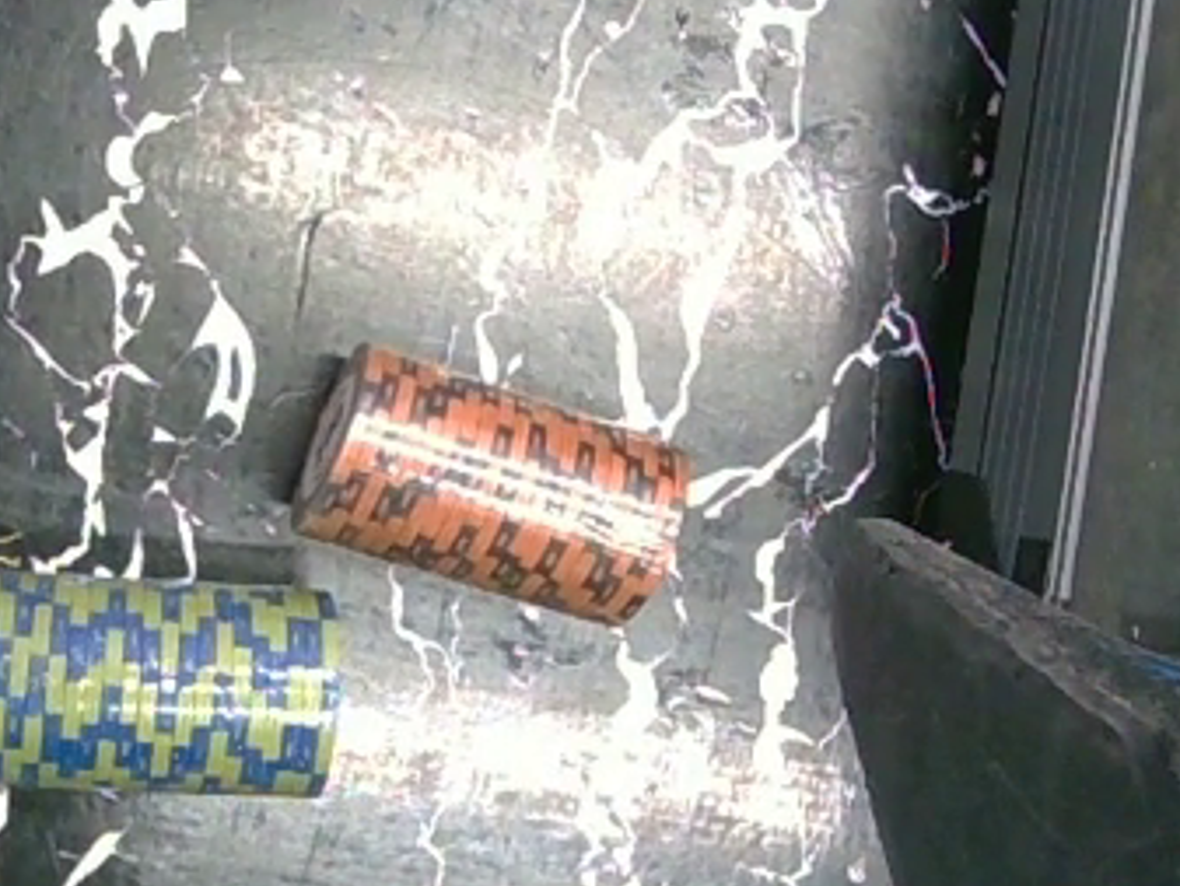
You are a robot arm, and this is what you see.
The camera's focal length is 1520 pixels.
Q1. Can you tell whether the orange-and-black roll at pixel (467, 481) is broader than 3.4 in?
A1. No

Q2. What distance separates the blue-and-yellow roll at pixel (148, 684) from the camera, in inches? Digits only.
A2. 10.6

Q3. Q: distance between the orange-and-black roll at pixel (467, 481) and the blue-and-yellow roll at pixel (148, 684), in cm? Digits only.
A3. 6.8

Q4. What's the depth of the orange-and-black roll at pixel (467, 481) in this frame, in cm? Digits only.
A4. 28.0

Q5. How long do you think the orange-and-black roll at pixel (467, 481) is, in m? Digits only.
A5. 0.071

